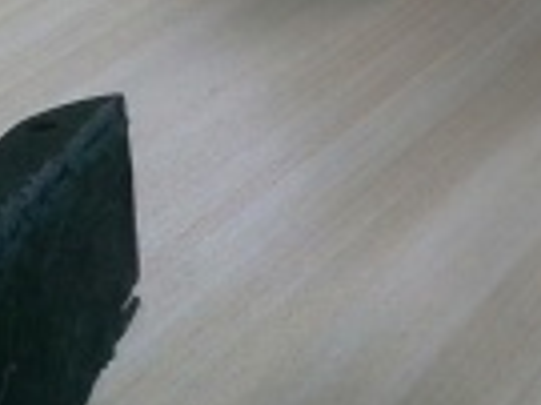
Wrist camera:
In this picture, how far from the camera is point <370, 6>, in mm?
186
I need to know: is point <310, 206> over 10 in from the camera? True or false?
false
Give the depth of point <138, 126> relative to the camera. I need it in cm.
16.5
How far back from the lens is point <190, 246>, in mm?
155
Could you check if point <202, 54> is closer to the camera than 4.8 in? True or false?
false
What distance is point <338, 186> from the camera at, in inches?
6.4
